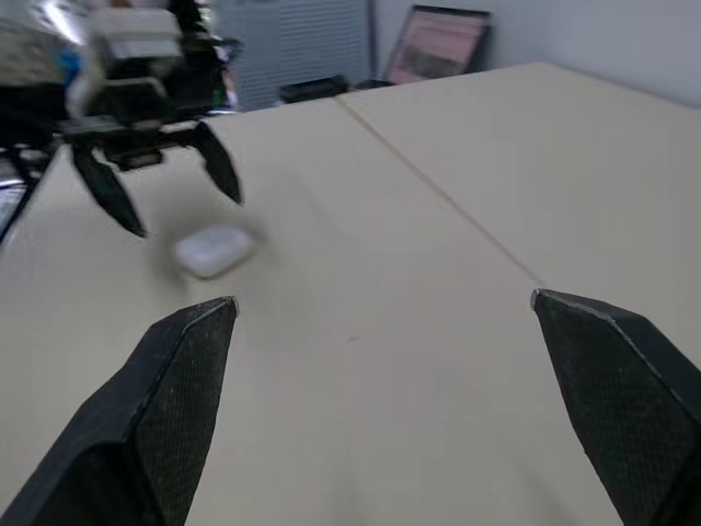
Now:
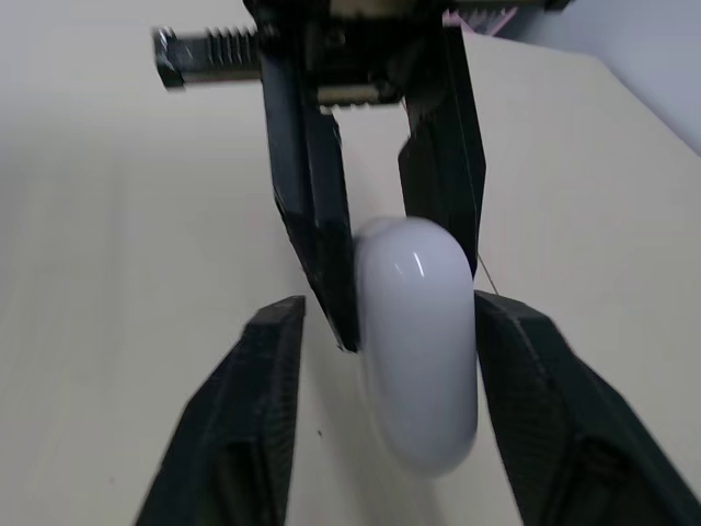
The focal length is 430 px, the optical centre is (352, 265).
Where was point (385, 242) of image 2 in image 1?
moved
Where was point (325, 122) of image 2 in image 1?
moved
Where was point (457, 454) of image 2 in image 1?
moved
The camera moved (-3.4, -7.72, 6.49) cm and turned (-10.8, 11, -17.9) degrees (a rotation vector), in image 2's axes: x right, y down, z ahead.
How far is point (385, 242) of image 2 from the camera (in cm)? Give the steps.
In image 1: it moved, so can't triangulate
Estimated depth ≈ 8.8 cm
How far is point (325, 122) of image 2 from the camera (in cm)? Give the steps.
In image 1: it moved, so can't triangulate
Estimated depth ≈ 10.0 cm
